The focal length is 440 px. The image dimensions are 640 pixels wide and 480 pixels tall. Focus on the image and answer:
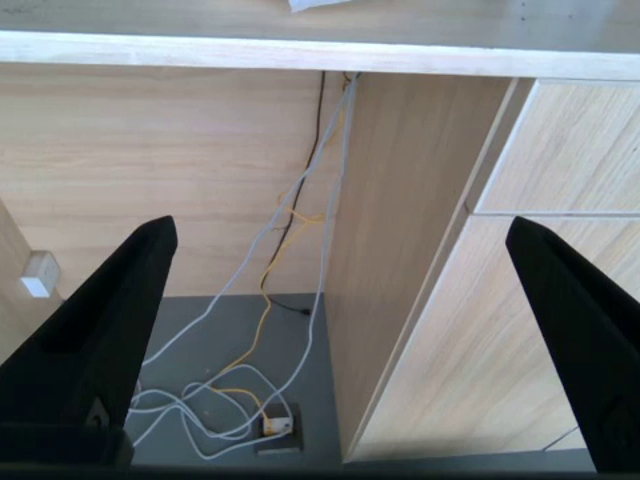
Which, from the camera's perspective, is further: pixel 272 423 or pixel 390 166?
pixel 272 423

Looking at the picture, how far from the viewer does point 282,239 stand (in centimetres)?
111.2

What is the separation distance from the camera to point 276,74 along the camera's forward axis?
803 millimetres

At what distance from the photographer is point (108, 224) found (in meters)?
1.037

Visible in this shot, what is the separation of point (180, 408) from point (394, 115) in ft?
2.787

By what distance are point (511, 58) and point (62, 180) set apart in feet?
3.048

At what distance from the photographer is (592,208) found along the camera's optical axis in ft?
1.328

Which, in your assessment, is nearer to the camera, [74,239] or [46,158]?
[46,158]

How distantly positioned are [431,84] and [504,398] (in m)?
0.528

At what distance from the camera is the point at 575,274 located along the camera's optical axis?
108mm

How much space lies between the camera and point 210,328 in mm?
1194

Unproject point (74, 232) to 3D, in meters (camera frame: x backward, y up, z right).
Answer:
(-1.047, 0.016, -0.581)

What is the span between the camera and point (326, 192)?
100.5 cm

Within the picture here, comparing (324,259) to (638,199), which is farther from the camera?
(324,259)

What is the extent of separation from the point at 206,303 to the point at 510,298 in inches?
36.00

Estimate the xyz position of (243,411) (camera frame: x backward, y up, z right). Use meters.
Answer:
(-1.065, -0.415, -0.184)

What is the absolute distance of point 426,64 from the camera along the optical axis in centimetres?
28.4

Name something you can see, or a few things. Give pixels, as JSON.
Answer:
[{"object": "cables", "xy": [268, 306]}]
